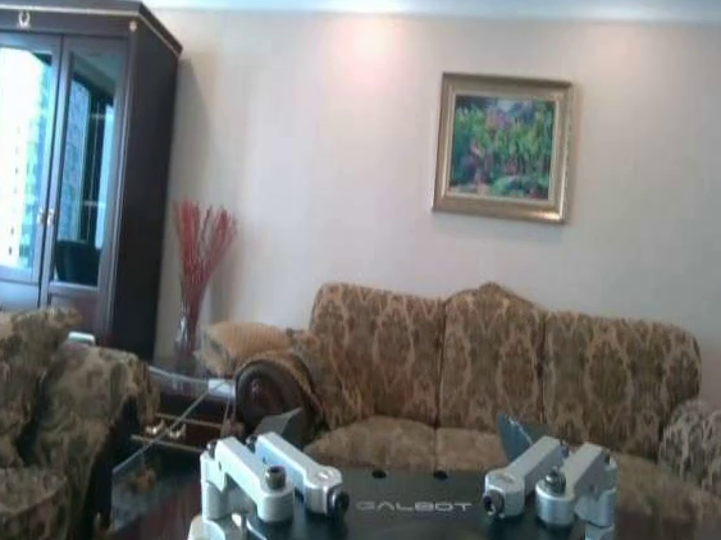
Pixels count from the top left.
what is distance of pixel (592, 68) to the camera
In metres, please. ~2.43 m
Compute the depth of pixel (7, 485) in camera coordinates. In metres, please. ~1.04 m
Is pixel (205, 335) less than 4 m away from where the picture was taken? yes
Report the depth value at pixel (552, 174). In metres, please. ~2.43 m
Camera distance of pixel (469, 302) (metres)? ~2.25 m
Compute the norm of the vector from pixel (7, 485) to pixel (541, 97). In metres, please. ~2.68 m
